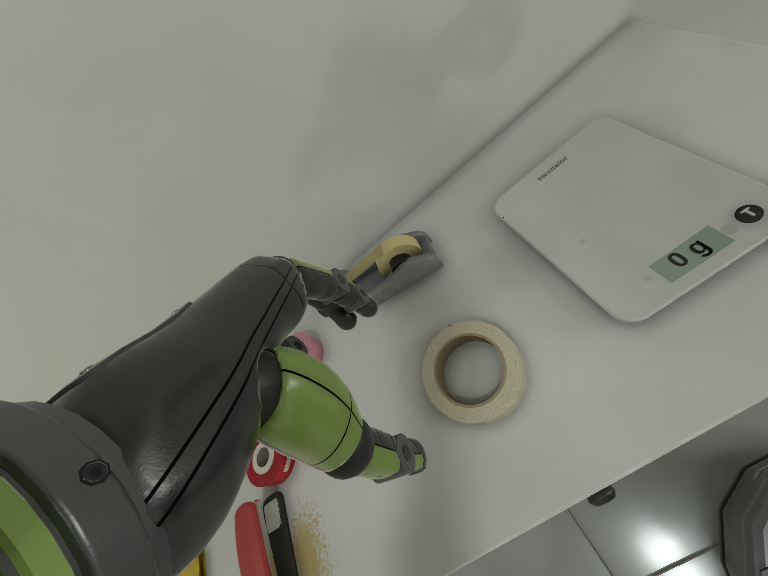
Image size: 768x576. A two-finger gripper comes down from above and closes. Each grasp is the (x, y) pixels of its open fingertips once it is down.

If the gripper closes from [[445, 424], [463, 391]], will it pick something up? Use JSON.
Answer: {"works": true}

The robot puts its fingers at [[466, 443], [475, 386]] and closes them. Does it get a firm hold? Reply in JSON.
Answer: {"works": true}

